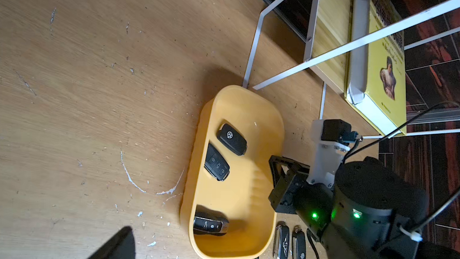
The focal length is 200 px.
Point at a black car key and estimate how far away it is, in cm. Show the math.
Pixel: (230, 138)
Edge pixels: (219, 129), (246, 150)
Size in pixels = sqrt((246 - 219)**2 + (150 - 129)**2) = 34 px
Real size ~ 6.7 cm
Distance = focal length * real size / size in pixels = 200 * 6.7 / 34 = 39.4 cm
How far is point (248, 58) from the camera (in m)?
0.451
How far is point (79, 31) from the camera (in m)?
0.270
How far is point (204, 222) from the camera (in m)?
0.326
